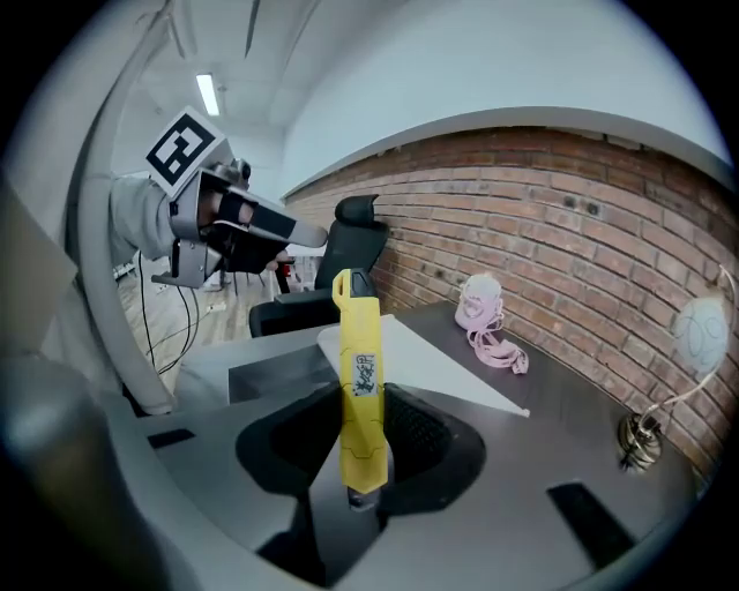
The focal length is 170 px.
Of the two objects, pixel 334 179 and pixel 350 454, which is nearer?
pixel 350 454

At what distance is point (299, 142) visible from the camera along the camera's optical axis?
176.2 cm

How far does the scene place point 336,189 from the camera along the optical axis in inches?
53.16

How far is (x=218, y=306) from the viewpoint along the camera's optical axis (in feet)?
4.90

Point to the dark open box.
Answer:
[268,375]

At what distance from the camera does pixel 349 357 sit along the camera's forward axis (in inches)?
4.10

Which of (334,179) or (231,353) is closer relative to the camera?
(231,353)

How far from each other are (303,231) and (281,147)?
13.617 ft

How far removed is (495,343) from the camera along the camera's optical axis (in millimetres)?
400

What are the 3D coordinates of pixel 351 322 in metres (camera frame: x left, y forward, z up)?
(0.010, 0.111, -0.017)

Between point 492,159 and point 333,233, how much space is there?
912mm

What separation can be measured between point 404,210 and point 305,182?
5.148 feet

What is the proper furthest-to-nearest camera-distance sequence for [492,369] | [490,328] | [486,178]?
[486,178], [490,328], [492,369]

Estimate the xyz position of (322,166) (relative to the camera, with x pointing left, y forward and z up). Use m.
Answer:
(0.364, 1.230, 1.075)

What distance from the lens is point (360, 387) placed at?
0.10 metres

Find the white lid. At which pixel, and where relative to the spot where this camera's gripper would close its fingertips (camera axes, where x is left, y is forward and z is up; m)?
[430,366], offset (-0.087, 0.097, -0.035)

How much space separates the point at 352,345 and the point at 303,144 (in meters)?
2.54

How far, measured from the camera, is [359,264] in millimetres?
836

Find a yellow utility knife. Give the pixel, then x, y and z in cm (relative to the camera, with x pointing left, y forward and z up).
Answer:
(356, 373), at (0.6, 10.1, -4.7)

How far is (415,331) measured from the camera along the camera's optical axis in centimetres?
42.7
